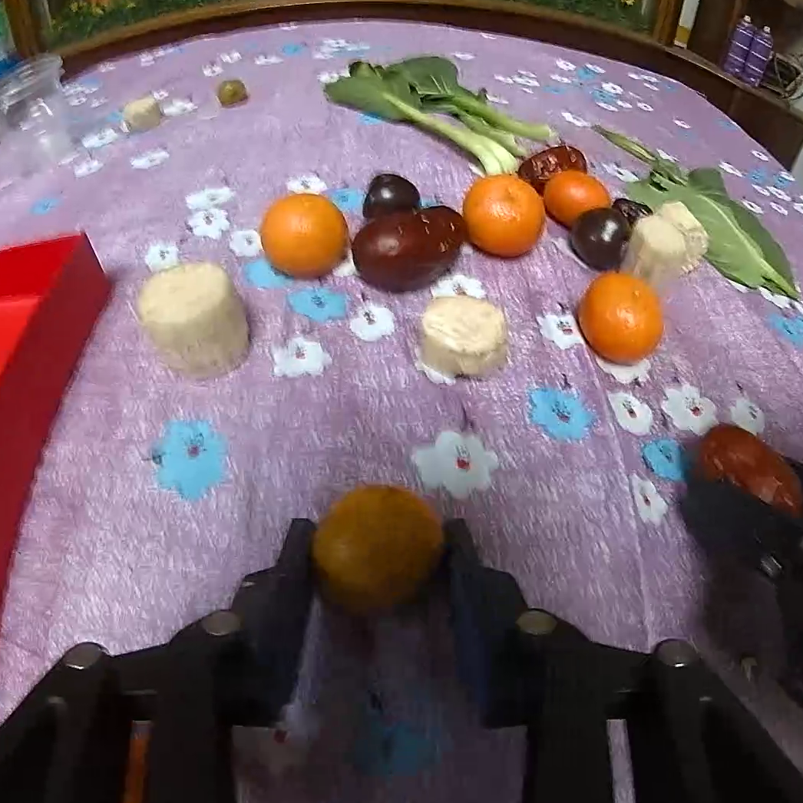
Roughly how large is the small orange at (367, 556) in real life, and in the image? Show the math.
True size: about 3.2 cm
Edge pixels: (333, 600), (417, 495)
Apparent size = sqrt((417 - 333)^2 + (600 - 495)^2) = 134 px
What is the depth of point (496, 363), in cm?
15.5
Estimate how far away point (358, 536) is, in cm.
10.1
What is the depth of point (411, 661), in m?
0.11
